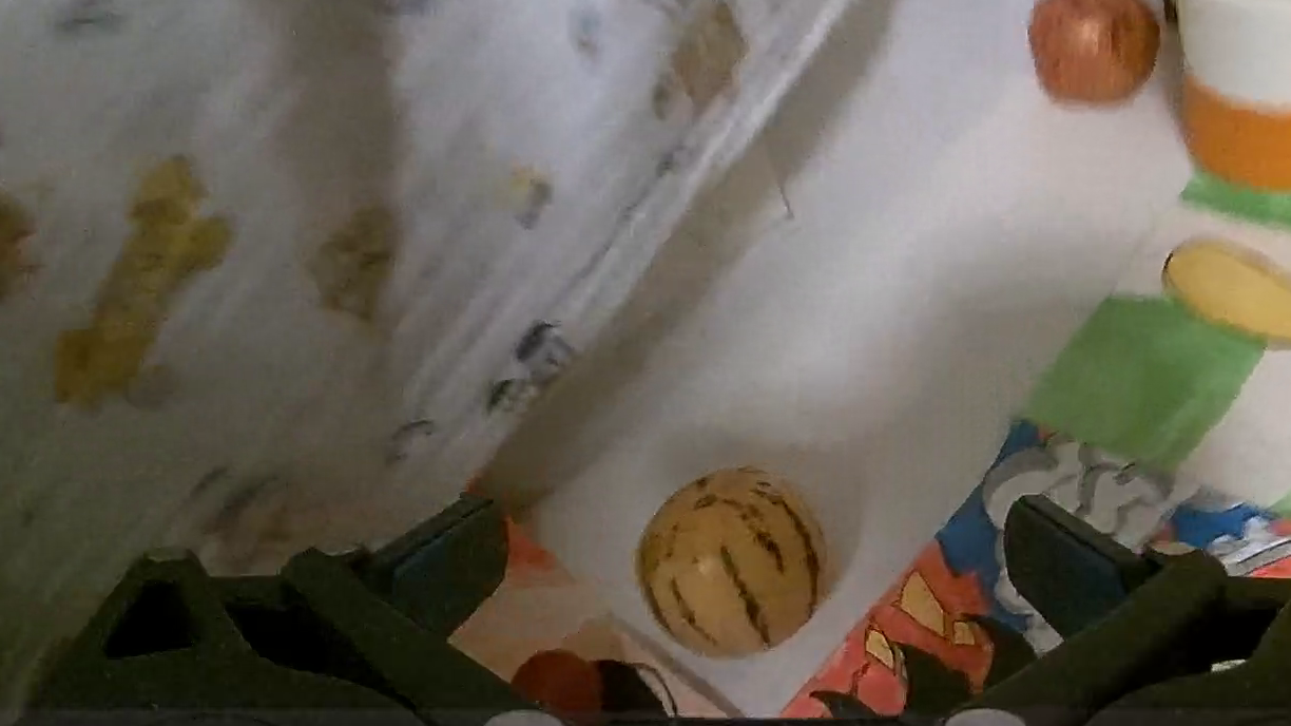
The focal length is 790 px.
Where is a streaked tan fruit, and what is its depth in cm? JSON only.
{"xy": [732, 564], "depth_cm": 18.6}
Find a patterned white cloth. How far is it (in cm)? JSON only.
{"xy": [273, 62], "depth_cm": 16.2}
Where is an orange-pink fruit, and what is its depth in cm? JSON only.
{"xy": [1093, 41], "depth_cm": 32.2}
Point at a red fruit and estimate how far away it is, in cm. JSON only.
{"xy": [560, 685], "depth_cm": 20.0}
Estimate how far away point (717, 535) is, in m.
0.188
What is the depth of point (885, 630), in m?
0.203
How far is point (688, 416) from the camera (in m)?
0.294
